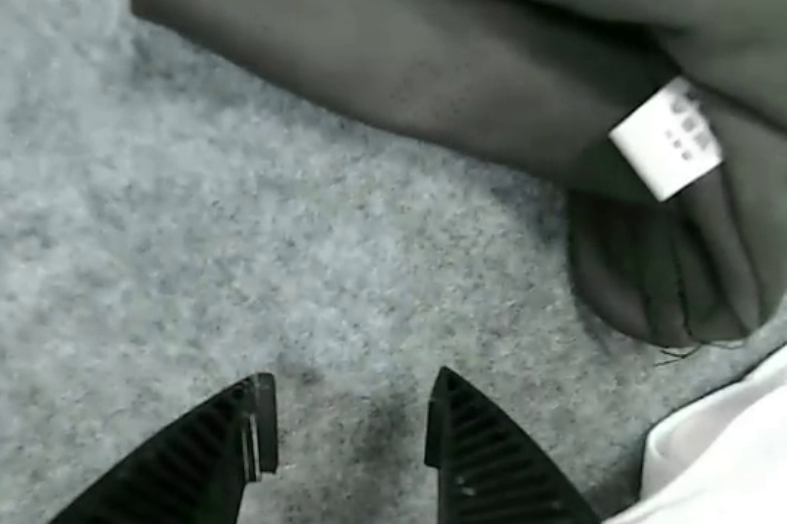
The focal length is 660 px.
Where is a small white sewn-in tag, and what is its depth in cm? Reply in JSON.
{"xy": [666, 138], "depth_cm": 10.2}
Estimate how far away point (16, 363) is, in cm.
12.1
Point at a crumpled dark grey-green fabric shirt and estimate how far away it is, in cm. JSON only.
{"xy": [436, 46], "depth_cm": 10.4}
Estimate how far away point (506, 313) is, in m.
0.137
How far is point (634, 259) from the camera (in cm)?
12.6
